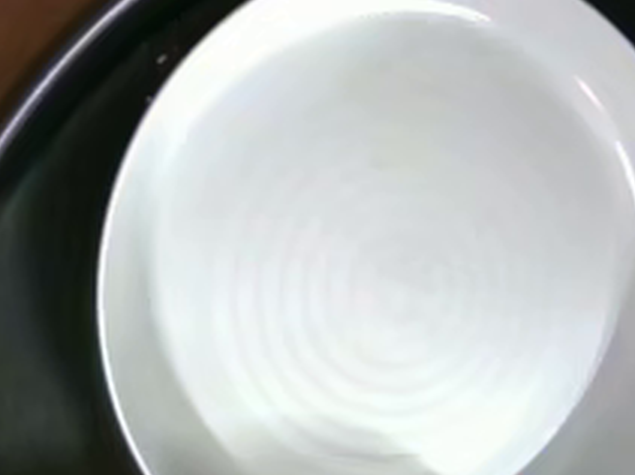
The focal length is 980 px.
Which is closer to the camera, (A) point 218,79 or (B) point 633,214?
(A) point 218,79

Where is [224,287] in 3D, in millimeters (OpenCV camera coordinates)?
(-27, 14, 276)

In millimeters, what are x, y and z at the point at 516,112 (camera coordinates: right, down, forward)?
(58, -37, 307)

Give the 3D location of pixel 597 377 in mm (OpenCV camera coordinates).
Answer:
(88, 45, 321)

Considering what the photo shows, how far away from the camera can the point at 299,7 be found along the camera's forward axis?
269mm

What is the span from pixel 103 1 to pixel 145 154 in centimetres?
4.0

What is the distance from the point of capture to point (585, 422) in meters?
0.32

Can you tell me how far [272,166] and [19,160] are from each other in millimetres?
72

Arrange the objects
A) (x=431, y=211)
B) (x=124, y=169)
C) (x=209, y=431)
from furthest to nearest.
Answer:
(x=431, y=211) → (x=209, y=431) → (x=124, y=169)

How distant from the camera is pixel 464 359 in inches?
12.02

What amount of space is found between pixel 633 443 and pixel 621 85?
108 mm

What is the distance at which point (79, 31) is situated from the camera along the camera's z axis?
246 mm

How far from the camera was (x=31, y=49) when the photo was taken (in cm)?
25.9

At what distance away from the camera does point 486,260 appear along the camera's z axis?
307 millimetres

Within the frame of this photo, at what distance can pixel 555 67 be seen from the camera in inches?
12.02

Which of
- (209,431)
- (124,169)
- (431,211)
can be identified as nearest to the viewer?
(124,169)

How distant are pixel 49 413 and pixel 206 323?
0.05 m

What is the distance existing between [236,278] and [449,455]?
8.9 cm

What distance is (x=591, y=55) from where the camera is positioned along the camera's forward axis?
0.30 m

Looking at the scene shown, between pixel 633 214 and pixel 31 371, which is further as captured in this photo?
pixel 633 214

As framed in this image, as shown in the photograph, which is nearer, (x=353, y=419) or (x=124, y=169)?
(x=124, y=169)

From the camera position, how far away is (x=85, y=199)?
0.858 feet

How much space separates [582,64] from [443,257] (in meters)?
0.07
